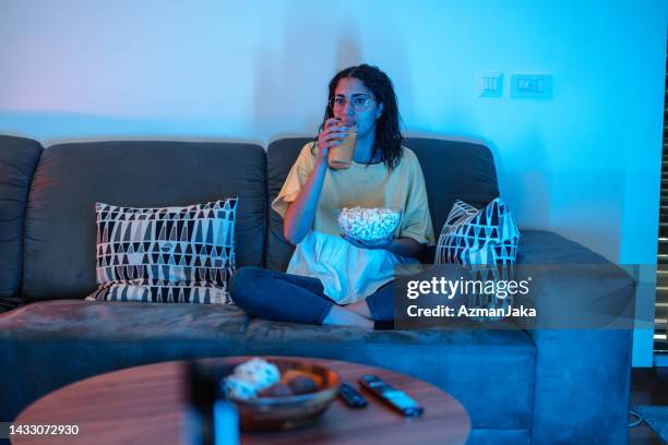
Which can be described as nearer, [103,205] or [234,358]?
[234,358]

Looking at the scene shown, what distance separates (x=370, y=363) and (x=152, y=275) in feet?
2.67

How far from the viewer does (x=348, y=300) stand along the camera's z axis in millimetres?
1933

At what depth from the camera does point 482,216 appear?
1829 millimetres

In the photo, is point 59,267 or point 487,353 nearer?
point 487,353

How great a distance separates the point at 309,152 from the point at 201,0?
81cm

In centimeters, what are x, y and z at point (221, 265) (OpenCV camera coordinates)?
(-35, 14, 210)

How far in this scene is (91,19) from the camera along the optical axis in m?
2.48

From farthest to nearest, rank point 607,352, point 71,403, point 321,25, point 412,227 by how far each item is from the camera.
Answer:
point 321,25 > point 412,227 > point 607,352 > point 71,403

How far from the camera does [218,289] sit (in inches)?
81.1

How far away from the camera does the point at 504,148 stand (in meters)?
2.53

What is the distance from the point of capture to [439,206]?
7.39 ft

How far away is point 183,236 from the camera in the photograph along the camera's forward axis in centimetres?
207

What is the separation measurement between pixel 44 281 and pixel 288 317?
35.3 inches

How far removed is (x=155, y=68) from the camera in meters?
2.50

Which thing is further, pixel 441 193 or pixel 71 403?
pixel 441 193

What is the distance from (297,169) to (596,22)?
1.28 metres

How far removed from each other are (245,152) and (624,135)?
1.41m

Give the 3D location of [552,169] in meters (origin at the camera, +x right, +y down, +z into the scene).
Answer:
(0.83, -0.20, 2.53)

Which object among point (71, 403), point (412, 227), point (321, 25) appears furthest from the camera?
point (321, 25)

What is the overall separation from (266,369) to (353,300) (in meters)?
0.92

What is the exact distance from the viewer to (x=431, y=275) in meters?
1.86

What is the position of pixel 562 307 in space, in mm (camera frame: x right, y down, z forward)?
(559, 207, 1635)
